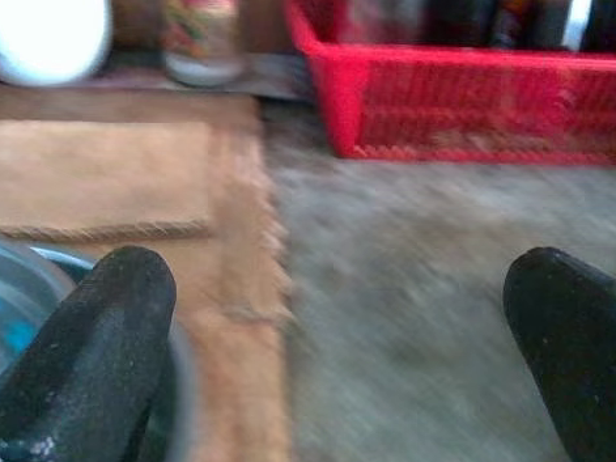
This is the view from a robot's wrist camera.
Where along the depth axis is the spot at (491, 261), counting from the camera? About 0.279 m.
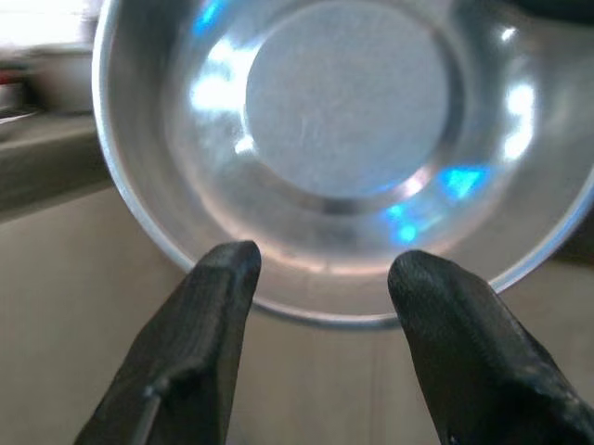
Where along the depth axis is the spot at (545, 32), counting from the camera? About 0.133 m.
